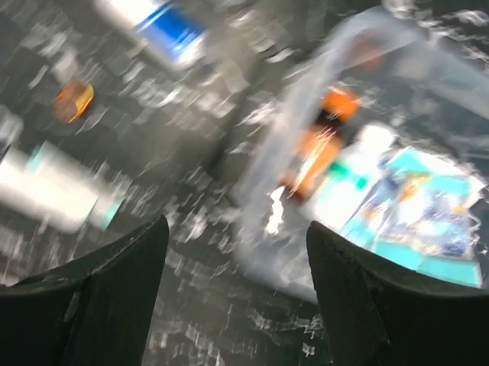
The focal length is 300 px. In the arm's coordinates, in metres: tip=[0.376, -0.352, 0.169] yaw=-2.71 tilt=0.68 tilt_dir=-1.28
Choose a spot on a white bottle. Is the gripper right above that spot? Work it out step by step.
White bottle: at (53, 194)
Spot straight below the gripper: (221, 174)
Offset right in the picture ~ -0.160 m
Offset up in the picture ~ -0.018 m
Picture right, in the arm's axes = (cos(yaw), sin(yaw)) = (cos(-2.71), sin(-2.71)) = (-0.908, -0.418)
Picture up, in the arm's axes = (-sin(yaw), cos(yaw)) = (0.418, -0.908)
Move = offset right * picture right + offset up * picture up = -0.160 * (-0.908, -0.418) + (-0.018) * (0.418, -0.908) = (0.138, 0.083) m
New position = tip + move = (0.376, -0.352) + (0.138, 0.083) = (0.514, -0.269) m
Distance to move = sqrt(0.138**2 + 0.083**2) = 0.161 m
Lined up (within 0.02 m)? 0.161 >= 0.02, so no
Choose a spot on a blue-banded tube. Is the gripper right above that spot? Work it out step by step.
Blue-banded tube: at (172, 23)
Spot straight below the gripper: (221, 174)
Offset right in the picture ~ -0.042 m
Offset up in the picture ~ 0.135 m
Picture right, in the arm's axes = (cos(yaw), sin(yaw)) = (cos(-2.71), sin(-2.71)) = (-0.908, -0.418)
Picture up, in the arm's axes = (-sin(yaw), cos(yaw)) = (0.418, -0.908)
Move = offset right * picture right + offset up * picture up = -0.042 * (-0.908, -0.418) + 0.135 * (0.418, -0.908) = (0.095, -0.105) m
New position = tip + move = (0.376, -0.352) + (0.095, -0.105) = (0.471, -0.457) m
Distance to move = sqrt(0.095**2 + (-0.105)**2) = 0.142 m
Lined up (within 0.02 m)? 0.142 >= 0.02, so no
